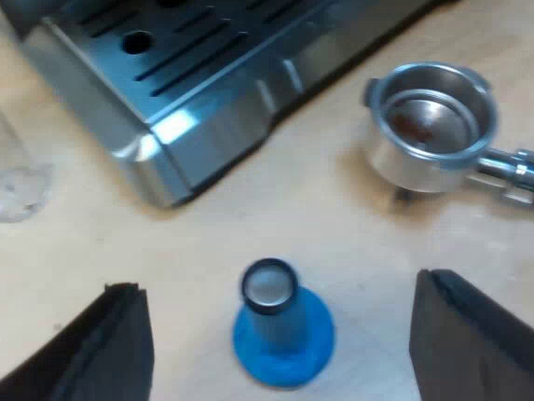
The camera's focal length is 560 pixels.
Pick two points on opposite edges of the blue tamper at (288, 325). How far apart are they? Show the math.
Real span ~ 5.0 cm
Opposite edges: (236, 316), (334, 334)
Apparent span = sqrt((334 - 236)**2 + (334 - 316)**2) = 100 px
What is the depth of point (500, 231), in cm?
30.1
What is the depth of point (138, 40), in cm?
33.0
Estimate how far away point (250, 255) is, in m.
0.309
